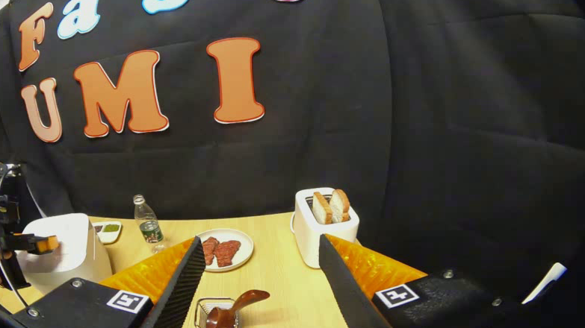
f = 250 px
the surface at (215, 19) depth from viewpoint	59.9 centimeters.
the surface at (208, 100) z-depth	70.7 centimeters.
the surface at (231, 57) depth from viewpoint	66.6 centimeters.
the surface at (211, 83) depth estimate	68.7 centimeters.
